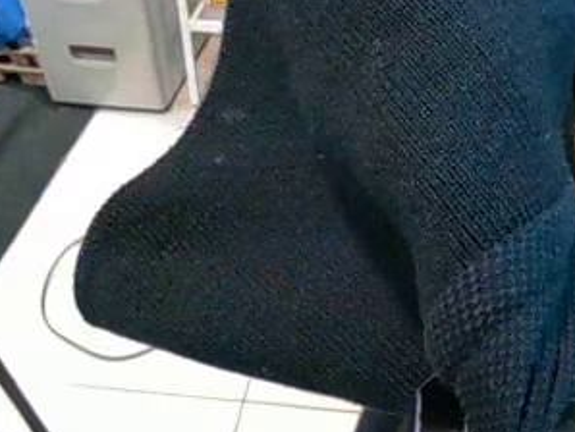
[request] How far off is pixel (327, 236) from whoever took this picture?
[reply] 0.118 meters
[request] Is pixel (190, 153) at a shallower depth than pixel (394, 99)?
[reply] No
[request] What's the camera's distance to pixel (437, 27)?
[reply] 0.101 meters
